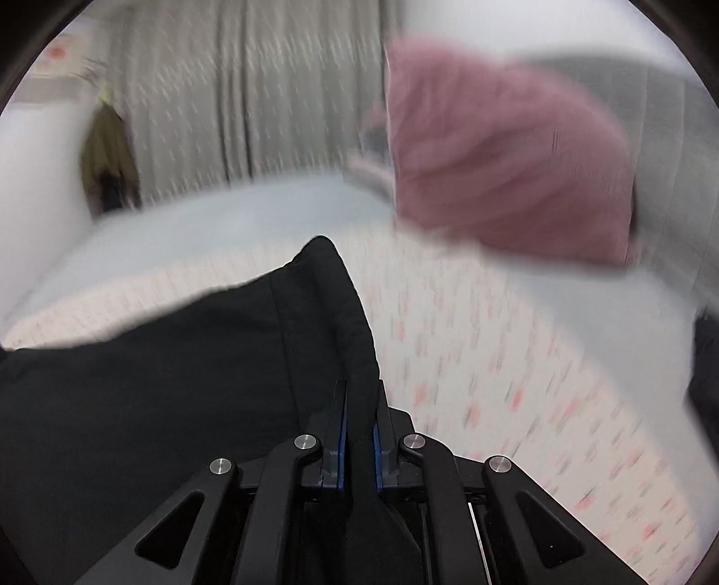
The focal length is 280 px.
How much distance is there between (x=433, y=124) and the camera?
33.0 cm

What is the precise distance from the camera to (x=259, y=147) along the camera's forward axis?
65.00 inches

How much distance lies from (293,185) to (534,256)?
0.813 metres

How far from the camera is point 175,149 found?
4.698 feet

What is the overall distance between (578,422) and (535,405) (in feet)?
0.155

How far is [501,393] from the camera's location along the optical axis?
0.203 meters

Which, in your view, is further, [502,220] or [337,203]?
[337,203]

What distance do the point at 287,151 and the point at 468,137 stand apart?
1843 millimetres

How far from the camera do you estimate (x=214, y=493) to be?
5.4cm

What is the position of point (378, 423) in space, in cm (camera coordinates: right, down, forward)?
(0.6, 3.6, 8.9)

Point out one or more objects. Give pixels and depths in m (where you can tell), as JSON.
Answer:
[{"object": "olive coat", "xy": [107, 157]}, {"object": "fluffy pink garment", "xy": [508, 166], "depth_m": 0.313}]

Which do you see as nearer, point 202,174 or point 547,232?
point 547,232

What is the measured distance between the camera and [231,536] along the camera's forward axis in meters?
0.049

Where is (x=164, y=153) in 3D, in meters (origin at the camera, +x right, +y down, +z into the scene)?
(-1.455, -1.207, 1.416)

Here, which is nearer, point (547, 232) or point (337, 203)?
point (547, 232)

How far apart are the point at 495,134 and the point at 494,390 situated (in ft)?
1.105

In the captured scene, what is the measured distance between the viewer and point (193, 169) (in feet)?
5.186

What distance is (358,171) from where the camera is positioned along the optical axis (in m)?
0.874
